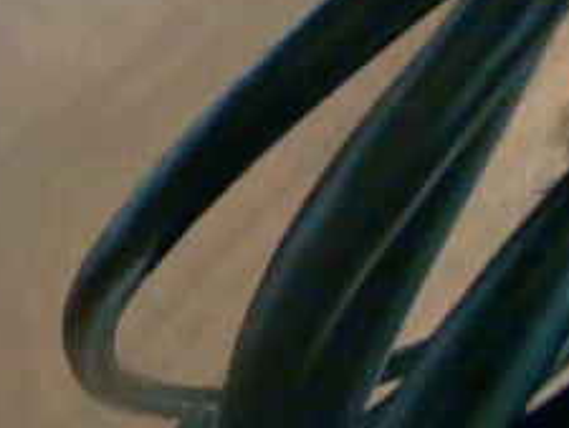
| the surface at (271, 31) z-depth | 0.462 m. |
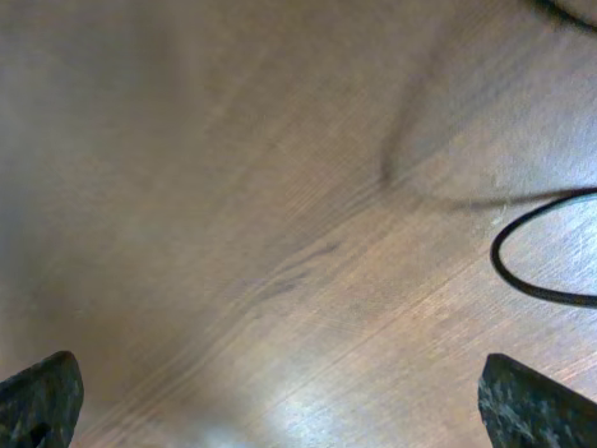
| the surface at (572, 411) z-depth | 0.068 m. |
